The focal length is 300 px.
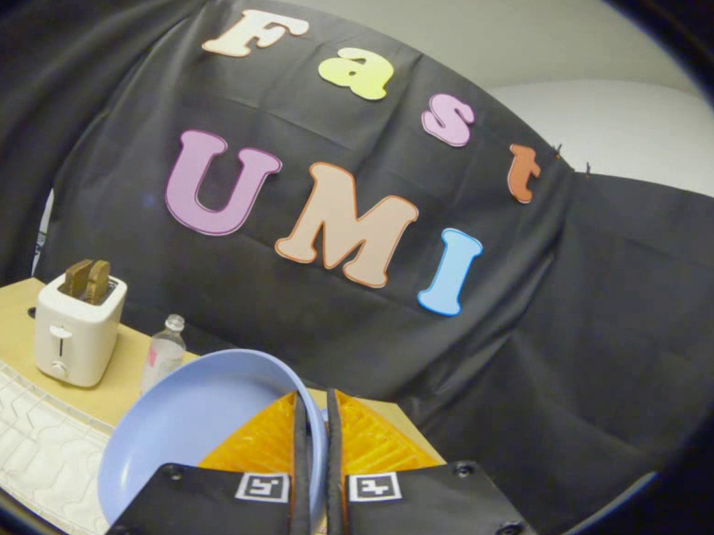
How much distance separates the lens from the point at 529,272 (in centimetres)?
111.1

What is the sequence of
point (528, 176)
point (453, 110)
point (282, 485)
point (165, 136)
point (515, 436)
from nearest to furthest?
point (282, 485)
point (165, 136)
point (515, 436)
point (453, 110)
point (528, 176)

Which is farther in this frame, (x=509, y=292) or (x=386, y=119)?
(x=509, y=292)

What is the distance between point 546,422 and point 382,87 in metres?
1.474

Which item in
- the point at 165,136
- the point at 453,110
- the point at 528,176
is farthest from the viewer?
the point at 528,176

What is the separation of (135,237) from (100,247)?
0.424ft

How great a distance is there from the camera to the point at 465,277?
1024 millimetres

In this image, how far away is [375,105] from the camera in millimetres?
880

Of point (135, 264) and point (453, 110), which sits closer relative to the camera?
point (135, 264)

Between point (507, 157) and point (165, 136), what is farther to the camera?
point (507, 157)

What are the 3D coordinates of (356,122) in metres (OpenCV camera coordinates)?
(0.011, -0.529, 0.862)

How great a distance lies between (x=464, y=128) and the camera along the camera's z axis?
3.278ft

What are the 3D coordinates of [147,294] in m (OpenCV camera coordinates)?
(-0.590, 0.086, 0.707)

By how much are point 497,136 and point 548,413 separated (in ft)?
4.076

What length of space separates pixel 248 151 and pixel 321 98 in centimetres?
32.3

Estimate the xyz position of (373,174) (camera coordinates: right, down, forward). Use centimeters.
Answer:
(5.7, -32.9, 89.4)

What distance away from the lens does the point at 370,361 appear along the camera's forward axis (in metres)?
0.913

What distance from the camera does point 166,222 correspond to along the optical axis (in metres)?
0.705

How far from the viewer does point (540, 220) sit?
1146 millimetres

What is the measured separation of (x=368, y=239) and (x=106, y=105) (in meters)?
0.980

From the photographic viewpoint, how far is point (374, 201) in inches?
35.26

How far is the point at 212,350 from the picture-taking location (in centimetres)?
78.4

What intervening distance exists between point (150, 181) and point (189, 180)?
0.120 metres
